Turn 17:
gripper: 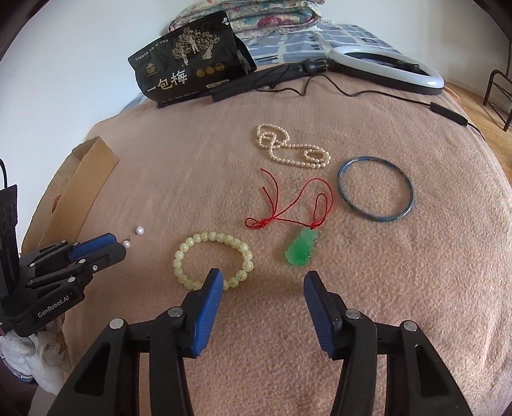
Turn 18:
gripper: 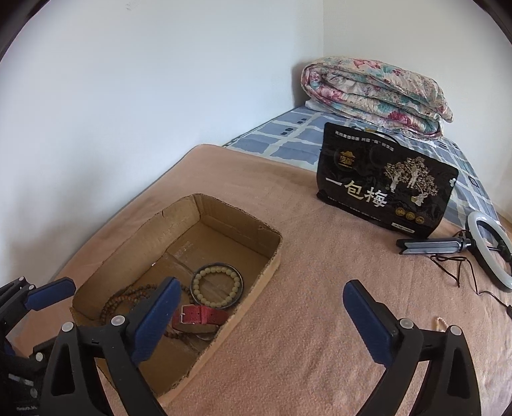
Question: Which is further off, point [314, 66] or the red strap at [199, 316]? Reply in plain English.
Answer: Comparing the red strap at [199, 316] and point [314, 66], the more distant object is point [314, 66].

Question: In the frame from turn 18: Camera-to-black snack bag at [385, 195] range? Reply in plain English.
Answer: Along the camera's viewing axis, the black snack bag at [385, 195] is 28.2 centimetres out.

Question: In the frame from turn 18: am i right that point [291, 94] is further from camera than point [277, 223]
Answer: Yes.

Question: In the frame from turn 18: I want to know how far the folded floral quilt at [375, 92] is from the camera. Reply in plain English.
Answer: The camera sees the folded floral quilt at [375, 92] at a depth of 69.2 centimetres.

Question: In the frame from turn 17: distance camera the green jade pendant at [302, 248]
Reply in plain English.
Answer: The green jade pendant at [302, 248] sits 13.9 centimetres from the camera.

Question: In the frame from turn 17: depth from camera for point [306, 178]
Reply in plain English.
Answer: The z-distance from the camera to point [306, 178] is 17.3 centimetres.

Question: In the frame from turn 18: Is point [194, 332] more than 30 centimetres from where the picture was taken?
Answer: No.

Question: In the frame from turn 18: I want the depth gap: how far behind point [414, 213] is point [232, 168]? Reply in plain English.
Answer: The depth gap between point [414, 213] and the farther point [232, 168] is 20.3 centimetres.

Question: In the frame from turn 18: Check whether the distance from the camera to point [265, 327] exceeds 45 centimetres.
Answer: No.

